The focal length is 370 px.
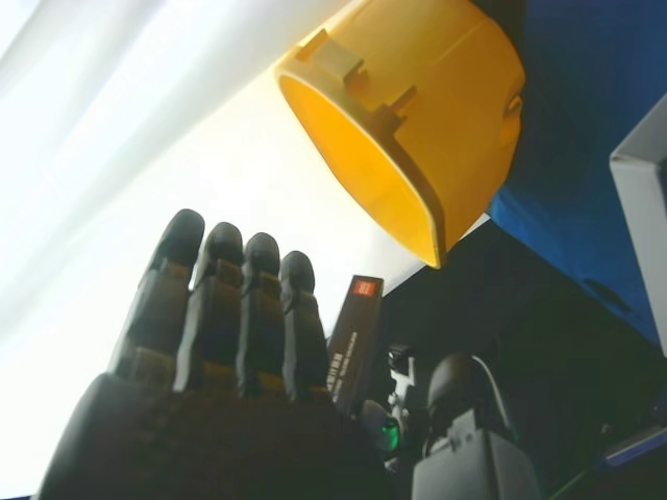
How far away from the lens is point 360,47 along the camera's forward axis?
21.3 centimetres

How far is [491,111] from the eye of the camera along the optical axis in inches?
9.36

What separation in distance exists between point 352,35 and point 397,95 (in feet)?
0.183

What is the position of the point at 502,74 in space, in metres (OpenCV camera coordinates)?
(0.107, -0.140, 0.233)

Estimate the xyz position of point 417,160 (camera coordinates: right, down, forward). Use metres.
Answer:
(0.044, -0.072, 0.213)

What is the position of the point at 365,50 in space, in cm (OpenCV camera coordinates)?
(1.4, -14.0, 21.1)

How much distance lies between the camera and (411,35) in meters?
0.214

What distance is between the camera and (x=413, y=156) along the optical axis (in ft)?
0.694

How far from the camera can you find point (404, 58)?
0.209 meters

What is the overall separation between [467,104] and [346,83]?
8.0cm

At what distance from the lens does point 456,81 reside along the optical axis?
218 millimetres

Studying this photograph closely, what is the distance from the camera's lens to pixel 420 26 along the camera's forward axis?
0.216 m

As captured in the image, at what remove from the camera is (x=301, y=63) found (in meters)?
0.219

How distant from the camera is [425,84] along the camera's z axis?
8.24 inches
